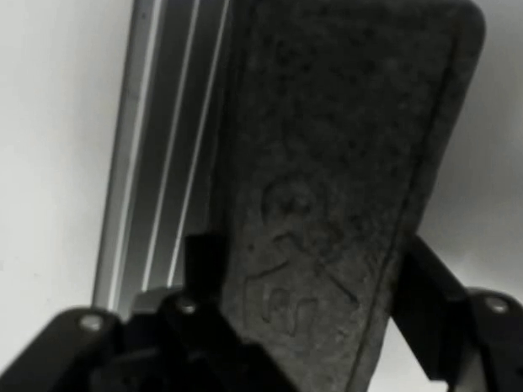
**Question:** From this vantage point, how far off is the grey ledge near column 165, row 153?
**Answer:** 15.4cm.

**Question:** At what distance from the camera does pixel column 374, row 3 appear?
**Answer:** 13.1cm.

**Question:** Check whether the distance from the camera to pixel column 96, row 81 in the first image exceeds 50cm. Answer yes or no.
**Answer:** No.

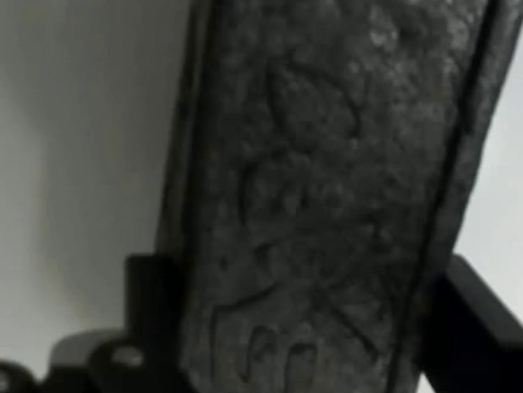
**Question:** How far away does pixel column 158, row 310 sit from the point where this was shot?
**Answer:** 13.9cm.

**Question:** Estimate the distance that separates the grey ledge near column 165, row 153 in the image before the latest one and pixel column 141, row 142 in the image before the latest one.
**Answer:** 0.9cm.

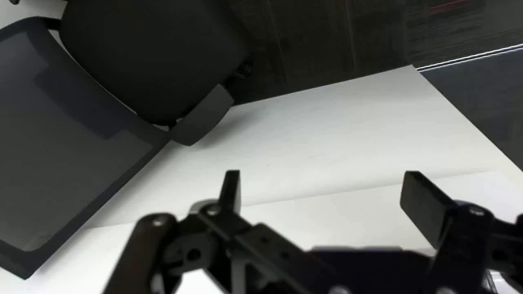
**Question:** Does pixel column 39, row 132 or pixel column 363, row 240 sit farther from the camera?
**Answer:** Pixel column 39, row 132.

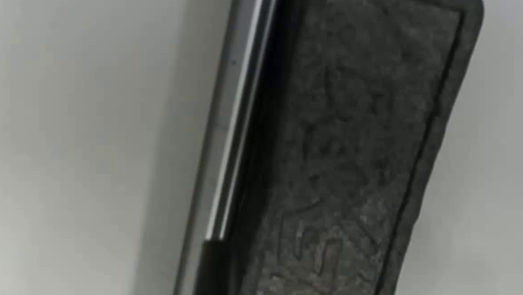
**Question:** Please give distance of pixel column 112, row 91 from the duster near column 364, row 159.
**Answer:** 15.2cm.

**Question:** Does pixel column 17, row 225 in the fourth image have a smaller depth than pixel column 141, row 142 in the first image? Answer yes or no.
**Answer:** No.

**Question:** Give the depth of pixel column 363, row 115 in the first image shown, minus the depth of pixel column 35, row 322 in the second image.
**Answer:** -7.3cm.

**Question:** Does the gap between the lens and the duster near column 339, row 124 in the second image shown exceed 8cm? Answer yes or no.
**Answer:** Yes.

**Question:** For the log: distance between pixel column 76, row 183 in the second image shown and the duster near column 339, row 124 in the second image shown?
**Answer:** 7.8cm.

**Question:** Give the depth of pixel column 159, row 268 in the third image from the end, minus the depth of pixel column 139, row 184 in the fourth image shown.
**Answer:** -15.0cm.

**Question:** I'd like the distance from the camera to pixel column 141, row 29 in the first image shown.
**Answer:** 13.7cm.

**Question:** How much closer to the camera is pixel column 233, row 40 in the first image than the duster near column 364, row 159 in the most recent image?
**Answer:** 5.4cm.

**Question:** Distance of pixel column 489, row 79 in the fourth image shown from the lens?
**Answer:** 22.5cm.

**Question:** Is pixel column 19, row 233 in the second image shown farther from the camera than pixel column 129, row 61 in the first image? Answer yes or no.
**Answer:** Yes.

